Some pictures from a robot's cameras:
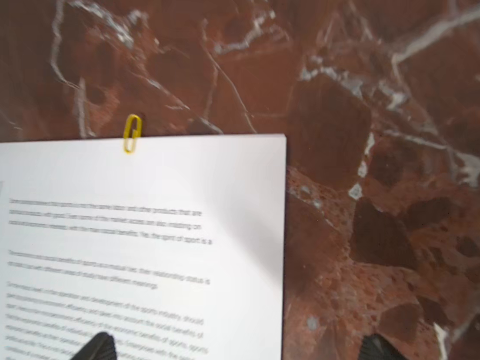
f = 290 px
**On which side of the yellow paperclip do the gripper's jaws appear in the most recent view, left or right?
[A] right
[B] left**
[A]

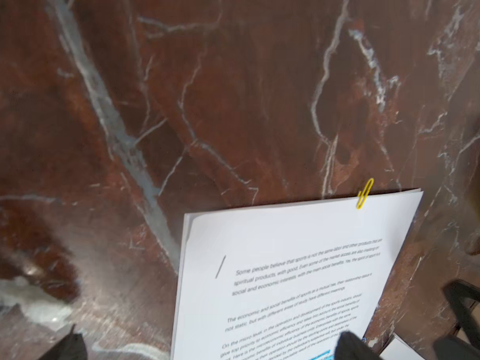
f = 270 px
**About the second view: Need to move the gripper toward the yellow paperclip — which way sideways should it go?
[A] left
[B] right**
[B]

